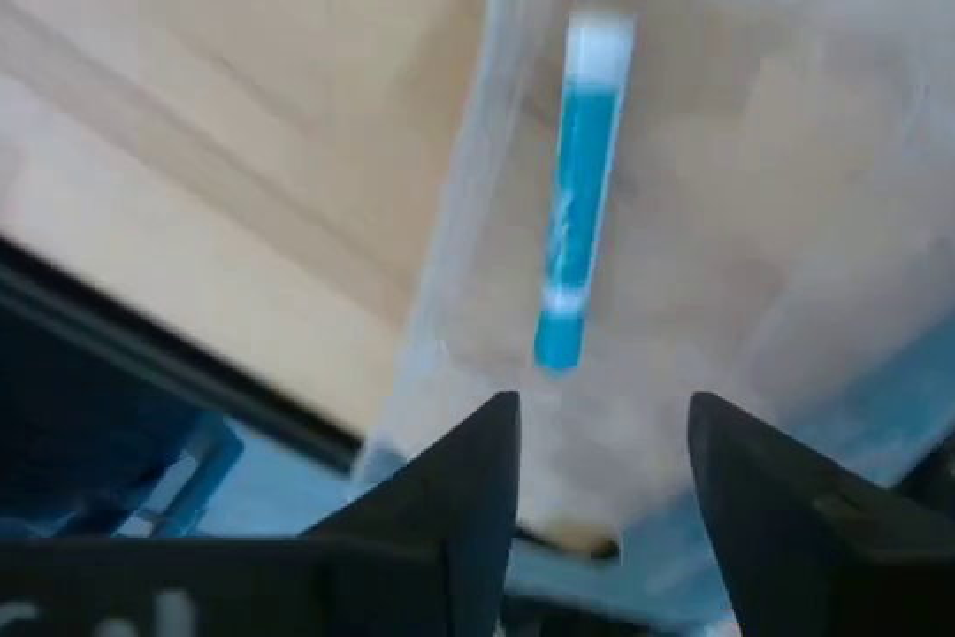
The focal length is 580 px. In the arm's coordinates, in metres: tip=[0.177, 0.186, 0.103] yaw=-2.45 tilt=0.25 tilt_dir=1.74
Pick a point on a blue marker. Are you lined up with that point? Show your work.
Blue marker: pixel (577, 195)
Spot straight below the gripper: (631, 202)
Gap right in the image ~ -0.016 m
Gap up in the image ~ 0.012 m
Image right, in the arm's axes = (cos(yaw), sin(yaw)) = (cos(-2.45), sin(-2.45)) = (-0.770, -0.638)
Image up, in the arm's axes = (-sin(yaw), cos(yaw)) = (0.638, -0.770)
Move = gap right * image right + gap up * image up = -0.016 * (-0.770, -0.638) + 0.012 * (0.638, -0.770) = (0.020, 0.001) m
Target = tip + move = (0.177, 0.186) + (0.020, 0.001) = (0.197, 0.187) m
Length of the move = sqrt(0.020**2 + 0.001**2) = 0.02002 m
Lined up (within 0.02 m)? 0.02002 >= 0.02, so no
